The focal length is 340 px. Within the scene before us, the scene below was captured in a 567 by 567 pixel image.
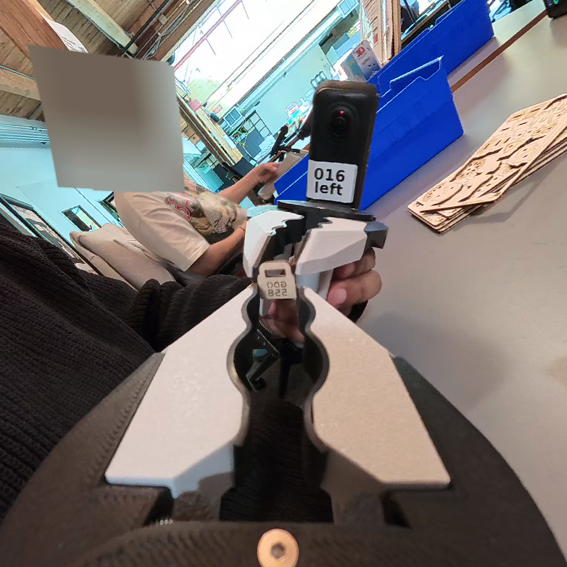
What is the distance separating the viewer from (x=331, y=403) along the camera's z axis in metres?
0.077

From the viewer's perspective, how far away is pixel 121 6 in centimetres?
481.0

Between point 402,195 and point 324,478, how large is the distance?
1.566ft

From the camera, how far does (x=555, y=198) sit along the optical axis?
27.1 cm

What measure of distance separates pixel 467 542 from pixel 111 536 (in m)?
0.058

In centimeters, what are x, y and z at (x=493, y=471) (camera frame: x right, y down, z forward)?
(4.0, 3.7, 6.2)

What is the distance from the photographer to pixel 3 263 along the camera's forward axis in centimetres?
27.6

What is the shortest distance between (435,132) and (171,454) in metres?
0.555

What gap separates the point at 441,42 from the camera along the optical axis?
85.4cm

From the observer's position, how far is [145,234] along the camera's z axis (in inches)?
44.05

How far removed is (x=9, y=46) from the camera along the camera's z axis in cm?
389.5

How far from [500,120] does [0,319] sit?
1.879 ft

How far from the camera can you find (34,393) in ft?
0.644

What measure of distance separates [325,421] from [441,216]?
1.080 feet

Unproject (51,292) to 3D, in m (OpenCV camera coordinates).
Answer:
(-0.199, 0.010, 0.289)

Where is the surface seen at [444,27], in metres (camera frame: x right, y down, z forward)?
(0.363, -0.571, 0.840)

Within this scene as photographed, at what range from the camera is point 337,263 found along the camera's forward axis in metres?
0.165
